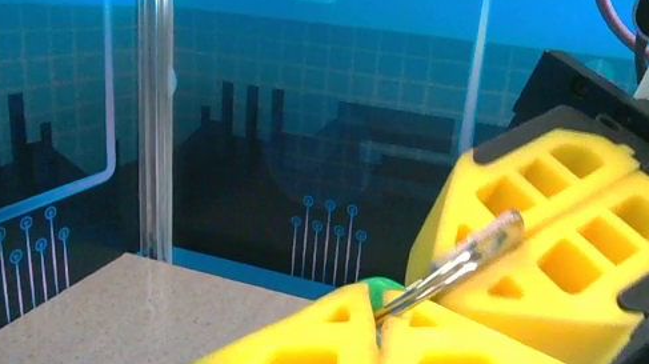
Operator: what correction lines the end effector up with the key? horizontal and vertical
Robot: Right 1.5 centimetres and up 0.7 centimetres
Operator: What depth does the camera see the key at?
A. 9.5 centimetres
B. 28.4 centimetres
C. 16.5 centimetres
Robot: A. 9.5 centimetres
